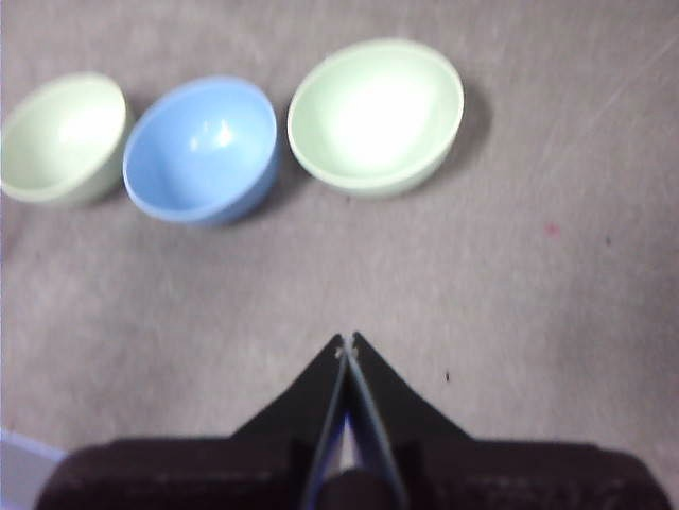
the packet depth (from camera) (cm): not in view
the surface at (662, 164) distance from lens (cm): 35
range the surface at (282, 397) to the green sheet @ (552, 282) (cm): not found
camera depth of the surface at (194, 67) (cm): 51
